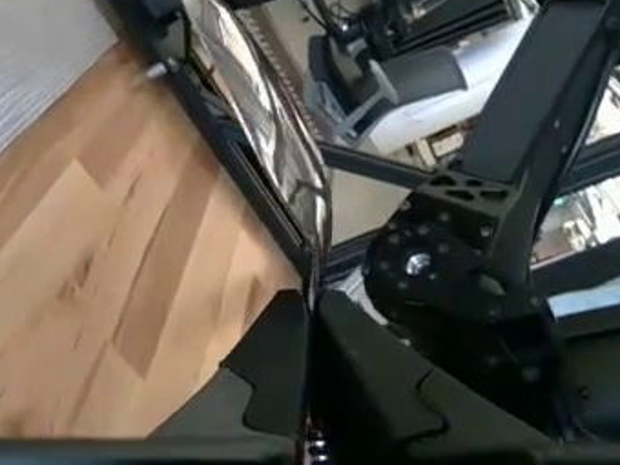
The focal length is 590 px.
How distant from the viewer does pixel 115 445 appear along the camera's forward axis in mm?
35

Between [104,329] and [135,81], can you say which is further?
[135,81]

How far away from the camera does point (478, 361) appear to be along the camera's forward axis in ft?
0.785

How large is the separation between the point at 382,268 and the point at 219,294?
0.283 m

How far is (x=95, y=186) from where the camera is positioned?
41.5cm

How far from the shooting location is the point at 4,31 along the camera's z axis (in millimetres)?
381

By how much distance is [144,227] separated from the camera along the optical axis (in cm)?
45.4

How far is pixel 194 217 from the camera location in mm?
528

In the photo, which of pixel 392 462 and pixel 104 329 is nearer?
pixel 392 462

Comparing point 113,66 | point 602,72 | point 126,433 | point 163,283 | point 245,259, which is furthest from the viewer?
point 245,259

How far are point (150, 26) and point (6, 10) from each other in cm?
16.2

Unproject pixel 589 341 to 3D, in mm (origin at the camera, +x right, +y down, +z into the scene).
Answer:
(104, 41, 230)

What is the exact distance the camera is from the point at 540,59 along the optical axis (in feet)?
0.971

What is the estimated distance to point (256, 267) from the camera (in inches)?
23.91

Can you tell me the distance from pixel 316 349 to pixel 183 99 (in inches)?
21.01

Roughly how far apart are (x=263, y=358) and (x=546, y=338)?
0.184 meters

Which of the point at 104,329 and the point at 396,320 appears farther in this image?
the point at 104,329

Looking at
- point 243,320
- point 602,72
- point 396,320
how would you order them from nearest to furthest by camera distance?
point 396,320 → point 602,72 → point 243,320

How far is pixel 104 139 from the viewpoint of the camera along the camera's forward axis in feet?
1.460

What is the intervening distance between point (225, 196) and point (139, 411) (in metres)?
0.274

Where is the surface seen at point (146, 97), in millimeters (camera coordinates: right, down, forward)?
(-149, -123, 527)

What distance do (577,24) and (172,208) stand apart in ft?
1.087

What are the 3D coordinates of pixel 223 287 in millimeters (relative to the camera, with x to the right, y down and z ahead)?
(-79, 49, 532)
